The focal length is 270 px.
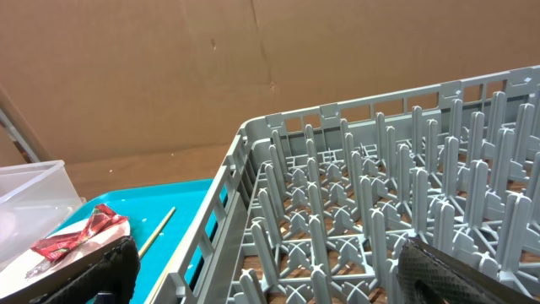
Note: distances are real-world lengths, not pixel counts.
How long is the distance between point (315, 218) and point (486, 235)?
0.189 meters

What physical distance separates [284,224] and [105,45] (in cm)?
59.2

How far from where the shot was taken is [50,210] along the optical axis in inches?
19.10

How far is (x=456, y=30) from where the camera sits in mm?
483

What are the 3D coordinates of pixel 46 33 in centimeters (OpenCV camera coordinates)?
(-52.8, -28.1, 64.9)

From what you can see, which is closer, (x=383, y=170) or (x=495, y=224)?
(x=495, y=224)

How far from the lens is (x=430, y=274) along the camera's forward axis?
0.077 meters

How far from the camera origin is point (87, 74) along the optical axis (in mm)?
679

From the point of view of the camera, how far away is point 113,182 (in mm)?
632

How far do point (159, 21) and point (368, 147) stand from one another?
0.496m

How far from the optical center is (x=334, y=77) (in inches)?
22.07

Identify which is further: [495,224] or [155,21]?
[155,21]

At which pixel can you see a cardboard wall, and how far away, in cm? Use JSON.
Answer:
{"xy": [169, 76], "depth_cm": 63.4}

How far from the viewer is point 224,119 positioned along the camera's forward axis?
2.156ft

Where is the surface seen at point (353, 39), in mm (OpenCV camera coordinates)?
(165, -213, 521)

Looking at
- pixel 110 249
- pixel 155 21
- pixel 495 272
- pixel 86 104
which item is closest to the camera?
pixel 110 249

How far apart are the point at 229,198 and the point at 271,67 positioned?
1.122 feet

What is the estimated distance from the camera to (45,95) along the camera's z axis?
0.739 metres
